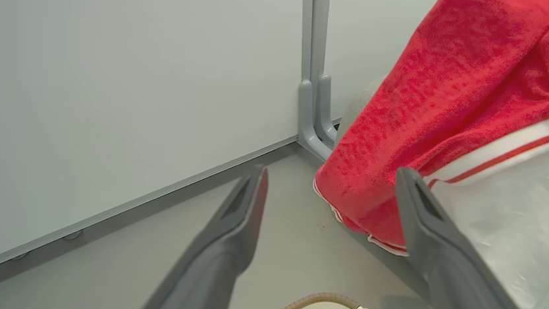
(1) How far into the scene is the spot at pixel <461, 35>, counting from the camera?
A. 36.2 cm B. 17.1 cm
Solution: B. 17.1 cm
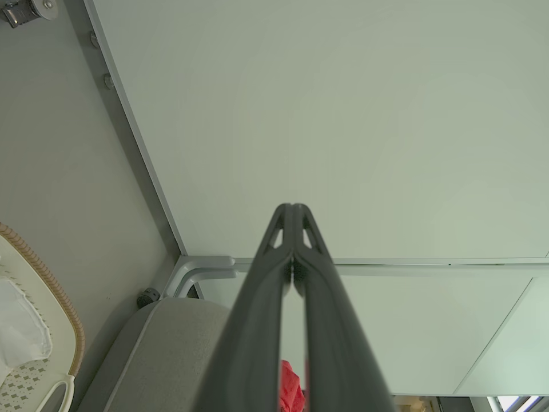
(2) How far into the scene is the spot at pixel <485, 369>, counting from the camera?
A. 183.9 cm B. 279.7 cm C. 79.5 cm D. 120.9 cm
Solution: D. 120.9 cm
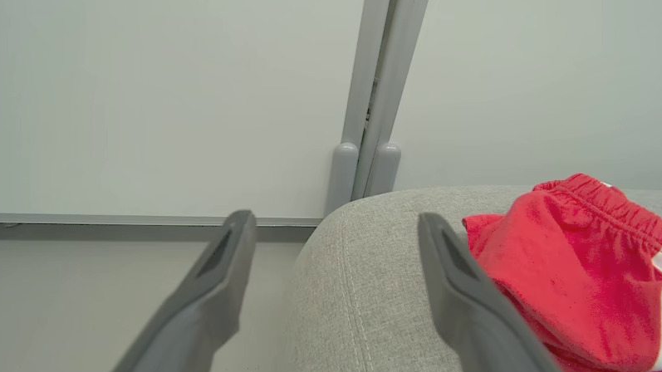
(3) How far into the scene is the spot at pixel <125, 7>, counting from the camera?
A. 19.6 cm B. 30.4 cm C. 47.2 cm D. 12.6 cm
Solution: C. 47.2 cm
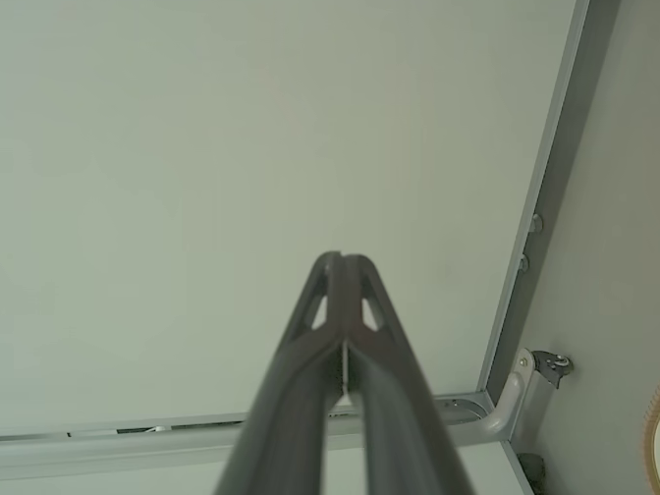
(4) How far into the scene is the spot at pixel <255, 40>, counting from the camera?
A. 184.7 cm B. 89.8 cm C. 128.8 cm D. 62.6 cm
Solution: D. 62.6 cm
